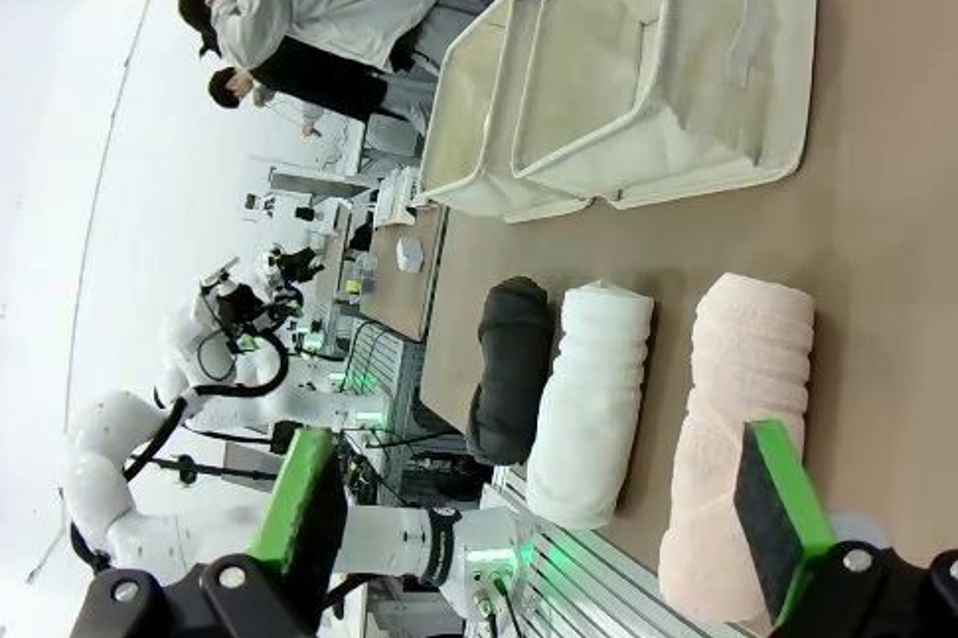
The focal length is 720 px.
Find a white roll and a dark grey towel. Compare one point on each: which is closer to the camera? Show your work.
White roll: pixel (589, 403), depth ≈ 58.6 cm
Dark grey towel: pixel (516, 330), depth ≈ 77.9 cm
Depths: 58.6 < 77.9
Answer: white roll
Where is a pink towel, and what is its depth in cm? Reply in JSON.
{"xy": [753, 328], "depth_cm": 42.8}
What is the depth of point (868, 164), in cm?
43.7
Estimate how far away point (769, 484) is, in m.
0.12
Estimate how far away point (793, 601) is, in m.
0.10
